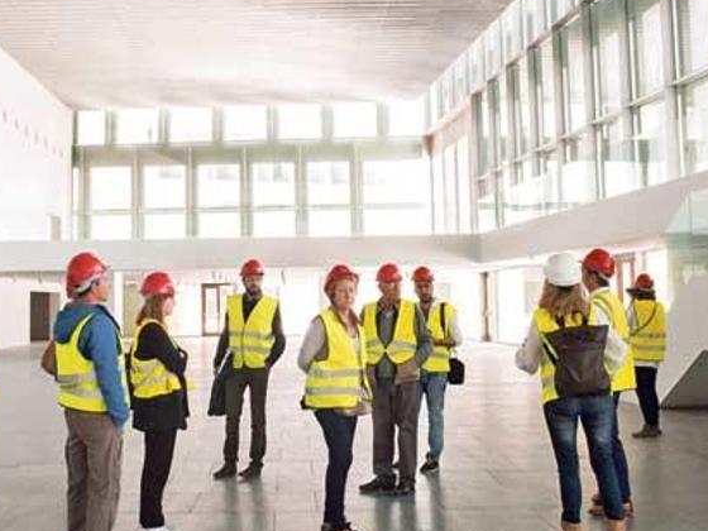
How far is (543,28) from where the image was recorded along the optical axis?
81.6 ft

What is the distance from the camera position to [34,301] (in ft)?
114

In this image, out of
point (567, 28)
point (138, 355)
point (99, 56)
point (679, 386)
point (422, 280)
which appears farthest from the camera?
point (99, 56)

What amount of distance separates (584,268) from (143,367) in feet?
9.57

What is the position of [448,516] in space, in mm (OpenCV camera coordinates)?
(598, 1609, 5456)

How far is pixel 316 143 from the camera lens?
1523 inches

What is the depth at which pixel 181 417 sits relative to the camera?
15.7ft

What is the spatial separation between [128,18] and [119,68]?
5891mm

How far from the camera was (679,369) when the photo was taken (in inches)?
412

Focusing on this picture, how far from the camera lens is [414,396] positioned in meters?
6.24

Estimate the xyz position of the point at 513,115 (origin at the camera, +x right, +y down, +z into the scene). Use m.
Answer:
(5.18, -4.88, 27.70)

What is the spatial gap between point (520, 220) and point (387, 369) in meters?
17.6

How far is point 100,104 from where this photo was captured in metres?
35.7

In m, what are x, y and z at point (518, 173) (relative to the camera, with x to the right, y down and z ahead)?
(5.30, -2.96, 27.50)

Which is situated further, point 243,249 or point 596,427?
point 243,249

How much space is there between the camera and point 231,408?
6.75 m

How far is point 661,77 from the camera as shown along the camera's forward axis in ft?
63.5

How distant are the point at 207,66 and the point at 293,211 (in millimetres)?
9020

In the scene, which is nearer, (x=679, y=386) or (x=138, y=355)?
(x=138, y=355)

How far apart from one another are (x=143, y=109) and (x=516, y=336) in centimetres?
1950

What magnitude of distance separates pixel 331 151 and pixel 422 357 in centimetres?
3308

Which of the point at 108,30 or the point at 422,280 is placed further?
the point at 108,30

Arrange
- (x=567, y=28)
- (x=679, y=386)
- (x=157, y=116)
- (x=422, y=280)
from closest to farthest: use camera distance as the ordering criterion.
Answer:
(x=422, y=280) < (x=679, y=386) < (x=567, y=28) < (x=157, y=116)
